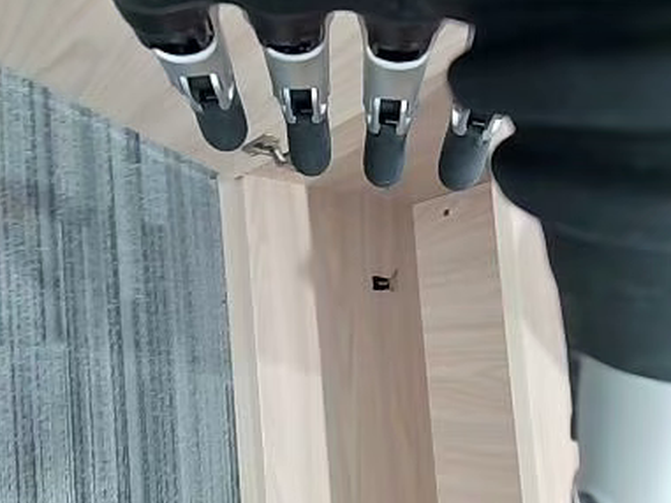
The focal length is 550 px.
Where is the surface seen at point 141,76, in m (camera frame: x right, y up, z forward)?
(-0.189, 0.169, 0.566)

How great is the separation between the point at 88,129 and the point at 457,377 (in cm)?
60.8

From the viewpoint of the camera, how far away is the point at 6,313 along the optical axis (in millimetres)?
580

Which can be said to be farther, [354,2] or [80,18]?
[80,18]

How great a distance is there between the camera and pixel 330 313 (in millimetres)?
777

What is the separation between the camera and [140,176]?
27.77 inches

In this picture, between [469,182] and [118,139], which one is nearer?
[469,182]

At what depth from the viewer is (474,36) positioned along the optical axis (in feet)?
0.218

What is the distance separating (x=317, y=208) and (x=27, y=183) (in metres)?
0.354

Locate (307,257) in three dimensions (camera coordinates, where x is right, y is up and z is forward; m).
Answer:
(-0.039, -0.009, 0.766)

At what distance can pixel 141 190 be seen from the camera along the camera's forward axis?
704 millimetres

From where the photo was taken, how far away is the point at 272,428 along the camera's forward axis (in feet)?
2.251

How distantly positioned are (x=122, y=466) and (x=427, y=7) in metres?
0.675

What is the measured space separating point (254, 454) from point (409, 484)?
0.279 metres

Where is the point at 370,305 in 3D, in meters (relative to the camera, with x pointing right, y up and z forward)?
(0.053, -0.082, 0.830)

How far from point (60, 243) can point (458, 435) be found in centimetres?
61.4

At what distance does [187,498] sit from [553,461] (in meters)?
0.465

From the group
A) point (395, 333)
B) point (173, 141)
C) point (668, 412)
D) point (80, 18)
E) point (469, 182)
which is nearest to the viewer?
point (668, 412)

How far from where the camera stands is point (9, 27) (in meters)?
0.525

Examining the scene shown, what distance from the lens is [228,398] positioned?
0.733m

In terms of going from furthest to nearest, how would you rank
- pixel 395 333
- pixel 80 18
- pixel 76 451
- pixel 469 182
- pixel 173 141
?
pixel 395 333 → pixel 173 141 → pixel 76 451 → pixel 80 18 → pixel 469 182

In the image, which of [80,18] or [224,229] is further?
[224,229]

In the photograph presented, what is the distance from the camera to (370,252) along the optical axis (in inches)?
33.32
